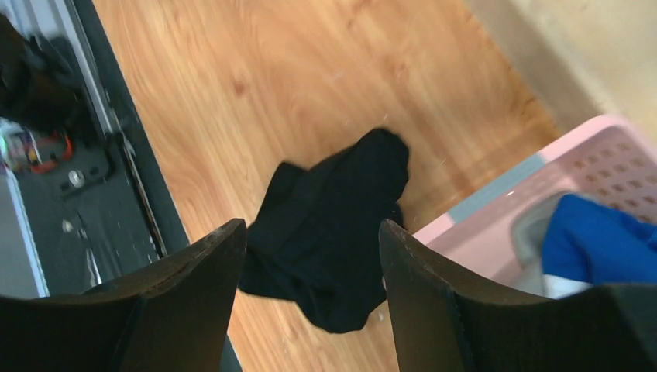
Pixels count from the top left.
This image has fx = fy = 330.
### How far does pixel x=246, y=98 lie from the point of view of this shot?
0.36 m

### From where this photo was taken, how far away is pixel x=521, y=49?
0.32 m

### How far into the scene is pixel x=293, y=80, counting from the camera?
0.36 m

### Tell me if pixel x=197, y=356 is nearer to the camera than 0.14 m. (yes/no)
yes

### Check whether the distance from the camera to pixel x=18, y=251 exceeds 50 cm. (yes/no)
no

